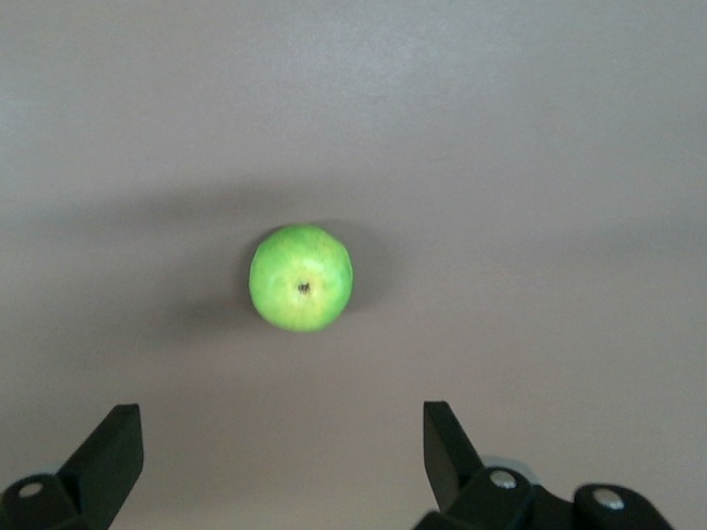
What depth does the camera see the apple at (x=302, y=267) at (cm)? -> Its depth is about 34.0 cm.
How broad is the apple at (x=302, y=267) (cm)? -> 7.6 cm or so.
